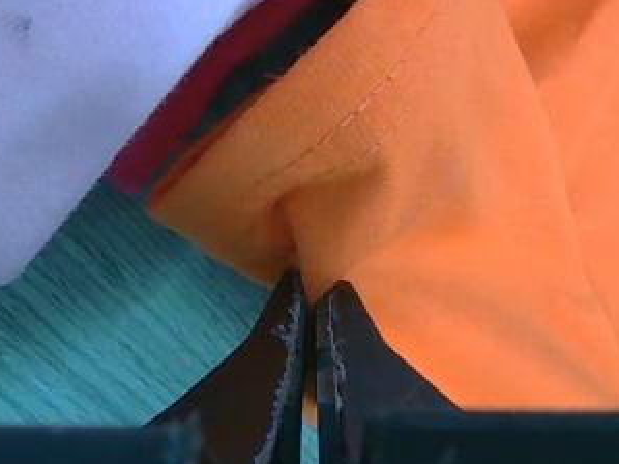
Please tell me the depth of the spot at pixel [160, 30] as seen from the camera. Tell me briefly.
Somewhere near 10.1 cm.

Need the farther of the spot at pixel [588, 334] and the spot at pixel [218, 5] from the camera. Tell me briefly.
The spot at pixel [588, 334], by depth.

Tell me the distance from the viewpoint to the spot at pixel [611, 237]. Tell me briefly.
That's 22.5 cm.

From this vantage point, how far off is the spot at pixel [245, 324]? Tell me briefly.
Around 17.6 cm.

